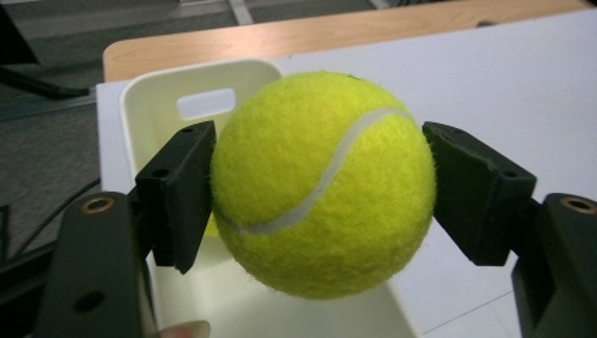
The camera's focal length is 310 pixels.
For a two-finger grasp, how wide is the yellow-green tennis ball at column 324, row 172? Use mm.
Roughly 66 mm.

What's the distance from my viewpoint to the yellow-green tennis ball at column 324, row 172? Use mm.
Roughly 75 mm.

